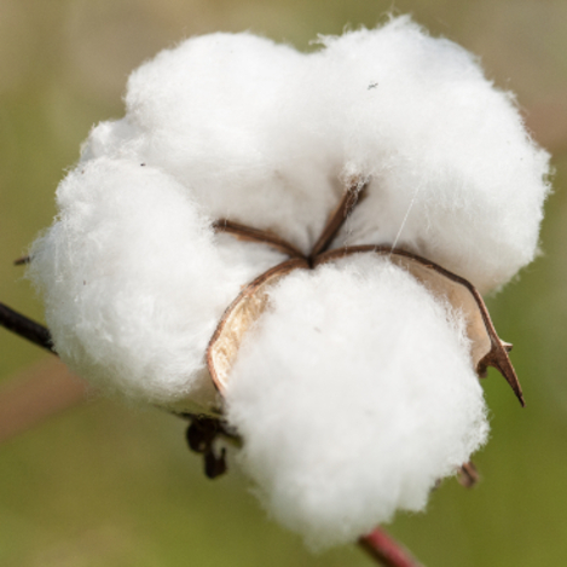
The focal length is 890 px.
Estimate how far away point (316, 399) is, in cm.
11.9
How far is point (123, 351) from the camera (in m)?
0.125
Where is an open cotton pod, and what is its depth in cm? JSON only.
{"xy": [301, 260], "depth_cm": 14.3}
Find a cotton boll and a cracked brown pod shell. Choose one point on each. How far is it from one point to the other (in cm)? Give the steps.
Cotton boll: at (352, 398), depth ≈ 11.9 cm
Cracked brown pod shell: at (400, 258), depth ≈ 13.7 cm
Gap in the image plane ≈ 2.1 cm
Depth gap = 13.7 - 11.9 = 1.8 cm
Straight-line distance = √(gap in the image plane² + depth gap²) = √(2.1² + 1.8²) = 2.8 cm
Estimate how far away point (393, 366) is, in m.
0.121
